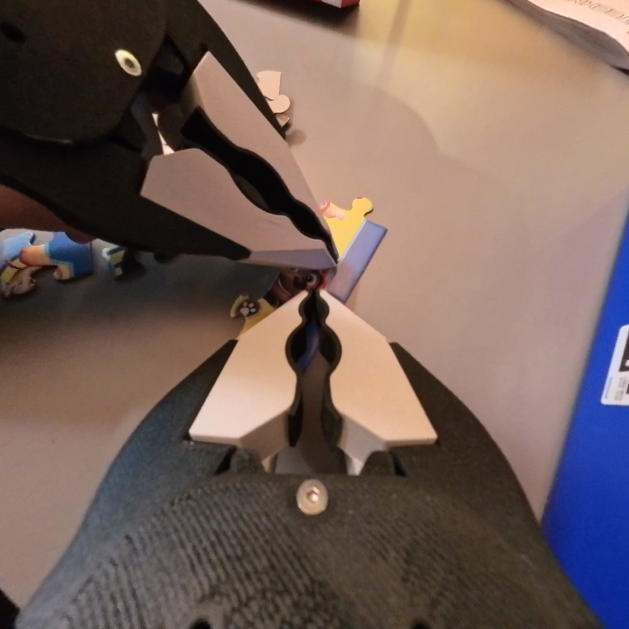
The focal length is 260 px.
the point at column 580, row 378 camera depth	13.8 centimetres
the table seen at column 511, row 314 distance from lens	14.9 centimetres
the point at column 243, row 314 depth	15.6 centimetres
sensor-to-point at column 612, row 528 distance	9.0 centimetres
real distance the point at column 113, row 441 to the table seen at column 511, row 314	22.8 centimetres
